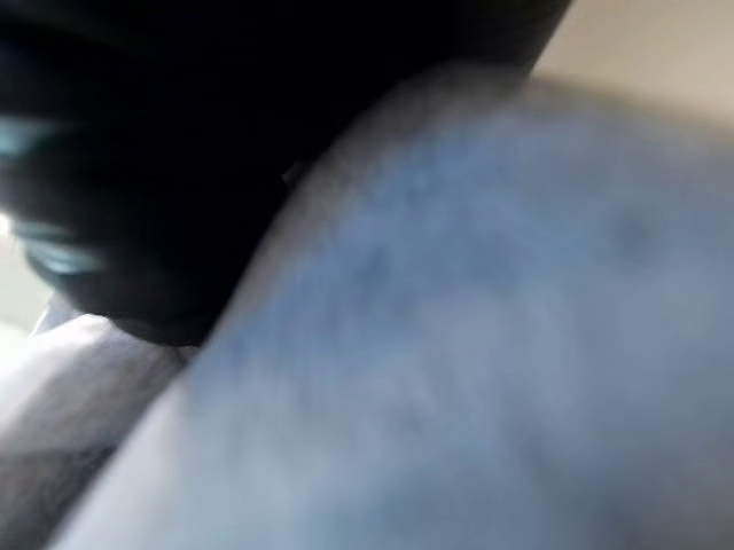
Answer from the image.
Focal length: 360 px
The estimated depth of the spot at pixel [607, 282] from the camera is 5 cm.
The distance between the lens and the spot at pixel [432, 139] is 6 cm.
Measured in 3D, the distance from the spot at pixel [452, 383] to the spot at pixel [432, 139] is 4 cm.
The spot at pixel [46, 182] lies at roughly 5 cm from the camera.
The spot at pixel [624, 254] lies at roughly 5 cm from the camera.
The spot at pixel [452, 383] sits 4 cm from the camera.
